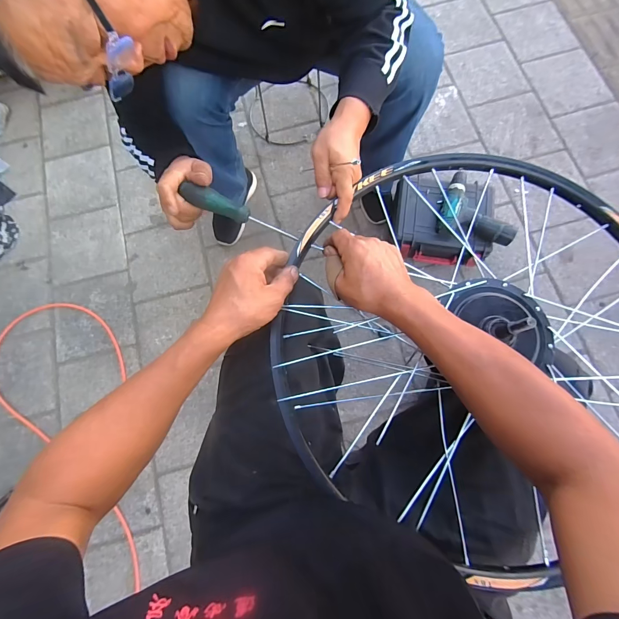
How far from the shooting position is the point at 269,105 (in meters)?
1.18

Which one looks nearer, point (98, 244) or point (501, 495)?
point (501, 495)

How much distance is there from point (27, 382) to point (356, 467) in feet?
3.13

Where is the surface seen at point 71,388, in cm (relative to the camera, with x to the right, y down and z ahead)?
(-67.2, 22.2, 91.9)

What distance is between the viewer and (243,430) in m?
0.44

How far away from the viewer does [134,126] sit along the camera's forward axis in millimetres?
617

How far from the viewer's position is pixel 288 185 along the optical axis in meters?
1.07

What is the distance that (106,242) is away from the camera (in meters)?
1.03

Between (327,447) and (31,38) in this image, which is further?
(327,447)

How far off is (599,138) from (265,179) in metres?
1.19

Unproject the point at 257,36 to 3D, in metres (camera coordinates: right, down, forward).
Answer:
(-0.087, -0.462, 0.552)

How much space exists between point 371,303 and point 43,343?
101.6cm

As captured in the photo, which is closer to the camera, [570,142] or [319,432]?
[319,432]

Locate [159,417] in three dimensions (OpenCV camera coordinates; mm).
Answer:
(-154, 111, 335)

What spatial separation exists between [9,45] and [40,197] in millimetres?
941

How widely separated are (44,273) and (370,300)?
108.5 cm

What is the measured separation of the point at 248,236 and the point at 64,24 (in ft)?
2.24

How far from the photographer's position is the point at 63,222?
1053 mm

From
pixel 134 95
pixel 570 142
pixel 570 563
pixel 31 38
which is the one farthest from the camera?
pixel 570 142

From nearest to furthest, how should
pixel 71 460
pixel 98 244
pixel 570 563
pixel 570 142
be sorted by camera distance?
pixel 570 563, pixel 71 460, pixel 98 244, pixel 570 142

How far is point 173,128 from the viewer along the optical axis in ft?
2.20

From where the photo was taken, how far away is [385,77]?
48.7 cm

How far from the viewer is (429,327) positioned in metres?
0.34
